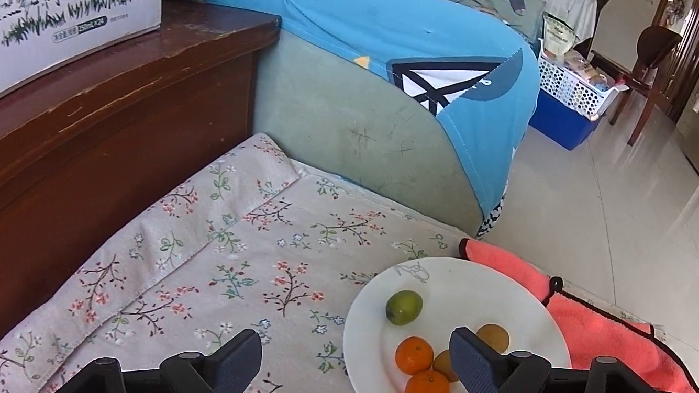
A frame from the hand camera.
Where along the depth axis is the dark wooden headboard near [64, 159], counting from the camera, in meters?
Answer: 0.220 meters or so.
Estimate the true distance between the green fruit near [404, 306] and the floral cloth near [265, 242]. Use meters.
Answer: ~0.154 meters
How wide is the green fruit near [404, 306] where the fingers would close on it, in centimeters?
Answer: I'd estimate 3.4 centimeters.
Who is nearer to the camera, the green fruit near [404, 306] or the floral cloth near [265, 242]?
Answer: The green fruit is nearer.
